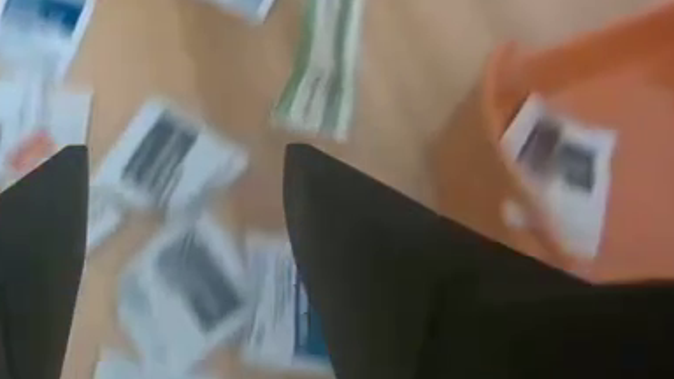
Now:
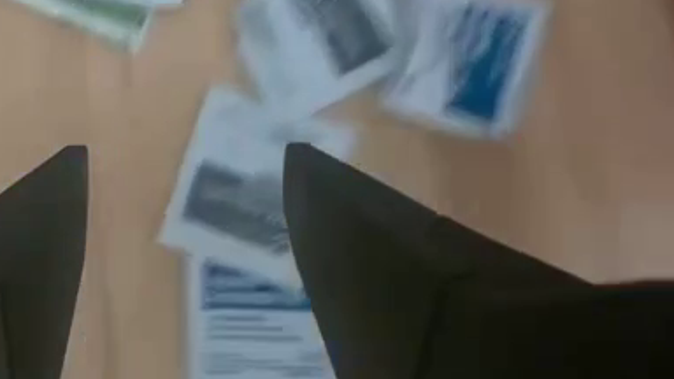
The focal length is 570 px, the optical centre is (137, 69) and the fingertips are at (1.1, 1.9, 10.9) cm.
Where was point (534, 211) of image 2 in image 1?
out of view
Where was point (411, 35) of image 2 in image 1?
[258, 290]
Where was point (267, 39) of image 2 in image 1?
[142, 307]
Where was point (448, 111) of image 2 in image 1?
[296, 353]
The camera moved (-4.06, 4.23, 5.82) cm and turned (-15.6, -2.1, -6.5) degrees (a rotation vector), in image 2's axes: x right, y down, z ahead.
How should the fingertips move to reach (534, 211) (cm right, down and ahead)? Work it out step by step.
In image 1: out of view, so can't triangulate
Depth ≈ 18.2 cm
Right of the camera ≈ 12.9 cm
Down from the camera ≈ 4.6 cm
From the fingertips = (right, down, depth) − fingertips = (12.9, 4.6, 18.2) − (1.1, 1.9, 10.9) = (11.8, 2.7, 7.3) cm
Would closing now pinch that exact spot? no
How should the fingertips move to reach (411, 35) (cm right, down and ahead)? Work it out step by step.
In image 1: (258, 290)
Lens distortion: small
Without the rotation = (258, 290) rotated by (15.6, 2.1, 6.5) degrees = (255, 138)
Parallax in x = 255 − 411 = -156 px
Pixels from centre = 255 − 137 = 118 px
Depth = (focal length × move right − pixels from centre × move ahead) / parallax = (570 × (-4.06) − 118 × 5.82) / (-156) = (-2314.2 − 686.76) / (-156) = -3000.96 / (-156) = 19.2 cm
Right of the camera = (x − centre x) × depth / focal length = (411 − 137) × 19.2 / 570 = 9.2 cm
Down from the camera = (y − centre y) × depth / focal length = (35 − 69) × 19.2 / 570 = -1.1 cm
From the fingertips = (right, down, depth) − fingertips = (9.2, -1.1, 19.2) − (1.1, 1.9, 10.9) = (8.1, -3.0, 8.3) cm
Would closing now pinch that exact spot? no
